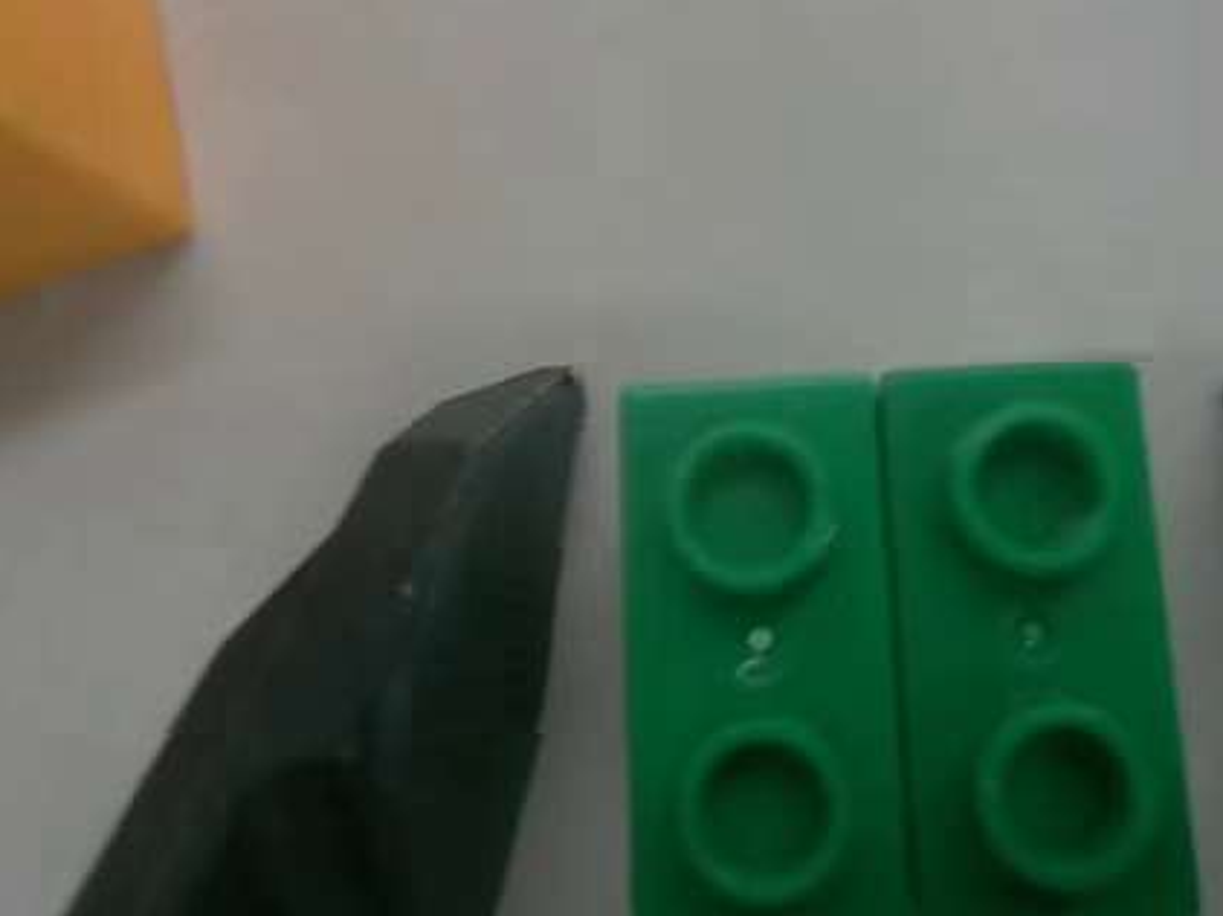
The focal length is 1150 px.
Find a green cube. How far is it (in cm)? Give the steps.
Location: (1036, 691)
Edge pixels: (899, 662), (1167, 634)
Size in the image = sqrt((1167 - 899)^2 + (662 - 634)^2) = 269 px
Physical size: about 1.8 cm
Depth = focal length * physical size / size in the image = 1150 * 1.8 / 269 = 7.7 cm
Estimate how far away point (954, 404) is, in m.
0.08
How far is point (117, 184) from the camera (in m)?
0.10
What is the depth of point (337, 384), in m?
0.11
